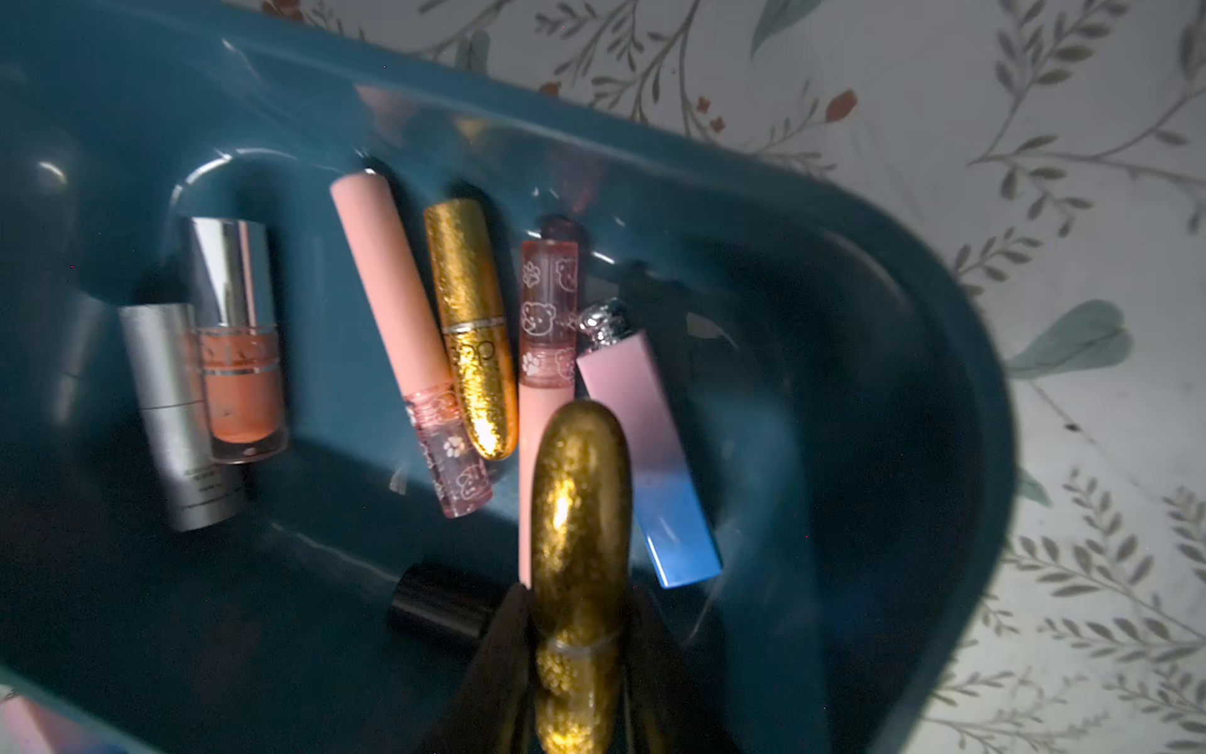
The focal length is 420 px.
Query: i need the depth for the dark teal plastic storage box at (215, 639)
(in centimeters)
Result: 14.4 centimeters.
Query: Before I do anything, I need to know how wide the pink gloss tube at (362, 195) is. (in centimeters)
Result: 1.6 centimeters.
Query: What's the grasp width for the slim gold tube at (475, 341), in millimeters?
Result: 18 millimeters.
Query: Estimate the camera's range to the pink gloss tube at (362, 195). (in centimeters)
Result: 12.2 centimeters.
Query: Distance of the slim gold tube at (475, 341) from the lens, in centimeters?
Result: 12.3 centimeters.
